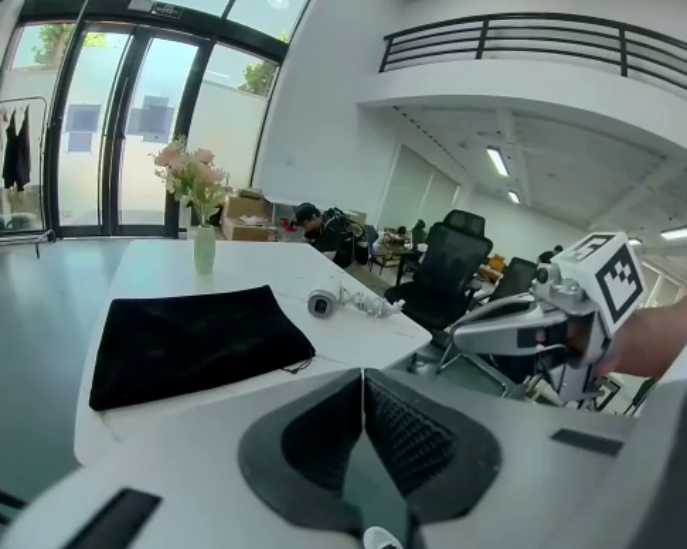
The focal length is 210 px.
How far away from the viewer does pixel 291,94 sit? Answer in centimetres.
218.4 centimetres
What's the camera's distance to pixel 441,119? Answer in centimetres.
278.7 centimetres
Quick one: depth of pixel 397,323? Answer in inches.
21.7 inches
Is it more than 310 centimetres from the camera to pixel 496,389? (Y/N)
N
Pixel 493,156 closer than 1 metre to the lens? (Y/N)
N
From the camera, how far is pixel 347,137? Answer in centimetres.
290.5 centimetres
